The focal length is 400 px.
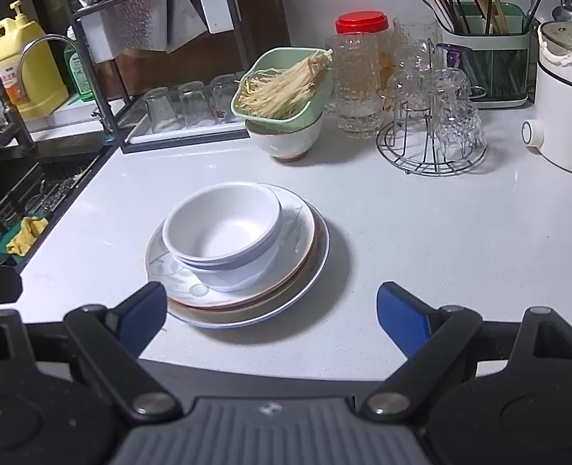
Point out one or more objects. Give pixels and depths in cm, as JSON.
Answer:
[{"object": "white counter", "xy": [455, 237], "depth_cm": 42.9}]

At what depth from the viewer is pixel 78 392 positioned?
0.056 m

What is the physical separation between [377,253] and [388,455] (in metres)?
0.396

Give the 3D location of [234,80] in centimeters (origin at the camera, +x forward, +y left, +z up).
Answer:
(67.7, 9.2, 27.1)

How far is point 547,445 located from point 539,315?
0.046m

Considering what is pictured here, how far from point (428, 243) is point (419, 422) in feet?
1.299

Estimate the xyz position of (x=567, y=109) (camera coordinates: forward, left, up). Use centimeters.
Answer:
(40.8, -36.8, 14.8)

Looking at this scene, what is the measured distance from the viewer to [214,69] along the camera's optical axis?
0.681 m

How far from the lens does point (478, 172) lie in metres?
0.501

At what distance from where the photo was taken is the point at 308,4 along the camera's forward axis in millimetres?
641

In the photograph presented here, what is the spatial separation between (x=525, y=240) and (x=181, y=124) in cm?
62.3

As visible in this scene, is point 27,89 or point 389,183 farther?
point 27,89

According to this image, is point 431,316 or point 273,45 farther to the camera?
point 273,45

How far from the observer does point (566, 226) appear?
396mm

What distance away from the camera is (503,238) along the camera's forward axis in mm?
410

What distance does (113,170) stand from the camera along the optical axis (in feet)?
2.251

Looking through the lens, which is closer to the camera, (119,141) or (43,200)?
(119,141)

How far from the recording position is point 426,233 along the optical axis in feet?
1.445
